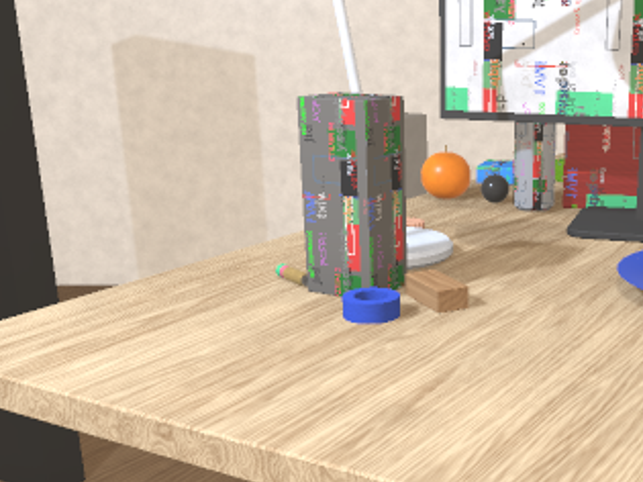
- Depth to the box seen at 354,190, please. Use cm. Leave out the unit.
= 86.1
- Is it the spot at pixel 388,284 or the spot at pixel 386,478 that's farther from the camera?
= spot at pixel 388,284
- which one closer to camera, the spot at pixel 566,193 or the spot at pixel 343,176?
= spot at pixel 343,176
